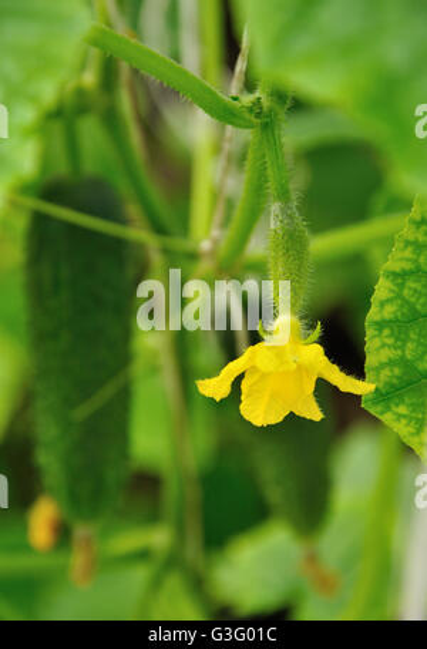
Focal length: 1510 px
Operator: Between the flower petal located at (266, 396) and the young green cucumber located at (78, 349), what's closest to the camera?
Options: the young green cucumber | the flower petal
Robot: the flower petal
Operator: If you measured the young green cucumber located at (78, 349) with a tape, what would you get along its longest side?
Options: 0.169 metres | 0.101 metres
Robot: 0.101 metres
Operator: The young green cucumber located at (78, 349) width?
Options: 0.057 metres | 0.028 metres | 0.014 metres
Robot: 0.028 metres
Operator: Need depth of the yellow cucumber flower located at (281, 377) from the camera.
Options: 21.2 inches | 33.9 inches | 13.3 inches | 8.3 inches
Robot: 13.3 inches
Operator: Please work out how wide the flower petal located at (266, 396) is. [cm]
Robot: 1.2 centimetres
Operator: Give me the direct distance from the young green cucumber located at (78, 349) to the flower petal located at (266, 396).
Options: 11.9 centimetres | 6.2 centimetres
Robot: 11.9 centimetres
